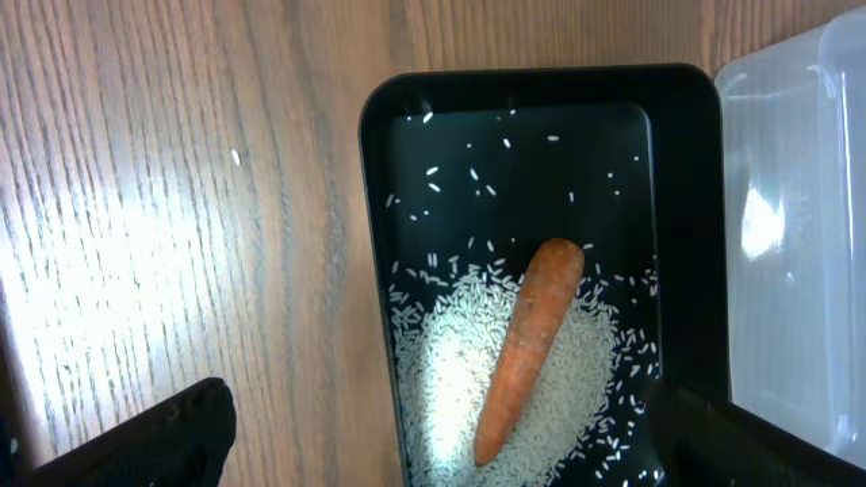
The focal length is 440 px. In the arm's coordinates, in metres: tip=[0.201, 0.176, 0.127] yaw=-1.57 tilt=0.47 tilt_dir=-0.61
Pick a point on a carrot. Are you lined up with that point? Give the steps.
Carrot: pixel (555, 272)
Where the gripper would land: (359, 288)
Offset right in the image ≈ 0.095 m
Offset up in the image ≈ 0.010 m
Image right, in the arm's axes = (cos(yaw), sin(yaw)) = (cos(-1.57), sin(-1.57)) = (0.001, -1.000)
Image up, in the arm's axes = (-sin(yaw), cos(yaw)) = (1.000, 0.001)
Move = offset right * image right + offset up * image up = 0.095 * (0.001, -1.000) + 0.010 * (1.000, 0.001) = (0.010, -0.095) m
Target = tip + move = (0.201, 0.176) + (0.010, -0.095) = (0.211, 0.081) m
Distance to move = sqrt(0.010^2 + (-0.095)^2) = 0.096 m
Lined up (within 0.02 m)? 0.096 >= 0.02, so no
